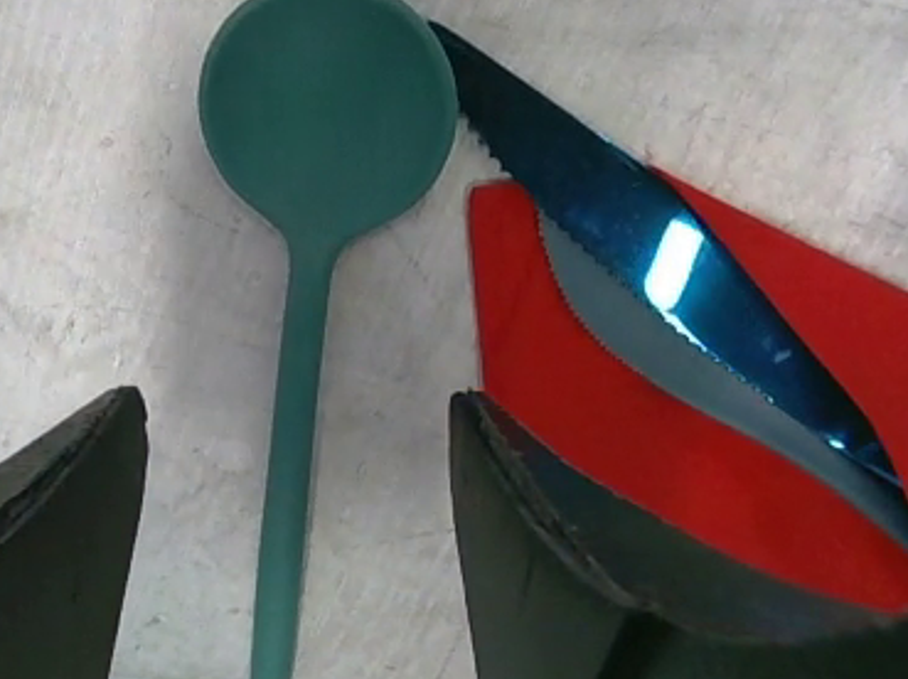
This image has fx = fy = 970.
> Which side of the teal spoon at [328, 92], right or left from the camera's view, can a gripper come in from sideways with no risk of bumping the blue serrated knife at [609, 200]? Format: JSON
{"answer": "left"}
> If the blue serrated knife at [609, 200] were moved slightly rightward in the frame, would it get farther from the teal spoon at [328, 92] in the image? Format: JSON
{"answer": "yes"}
